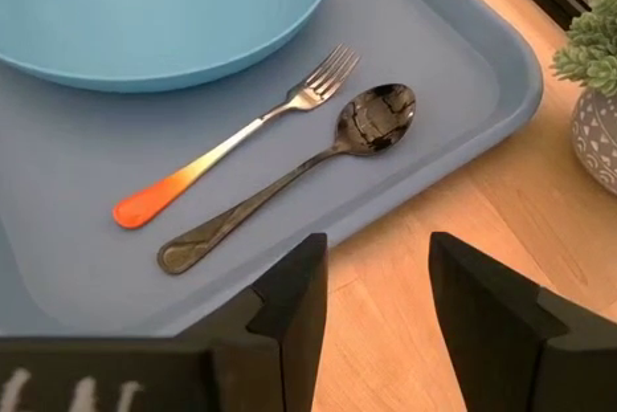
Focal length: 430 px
Query: Work out where to send the fingers, relative to themselves, to reach the bowl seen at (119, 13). (Unit: cm) Leave out the unit. Use signs: + is right and up and forward.
Result: [-15.8, 5.7, 21.3]
Query: left or right of the gripper, the fork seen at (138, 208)?
Result: left
Query: Check the distance from my fingertips to the spoon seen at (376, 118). (Unit: cm) Leave out the unit.
Result: 15.0
Query: Tell me how much farther the gripper must advance to line up with the fork. (Unit: cm) Leave out the unit.
Result: 10.5
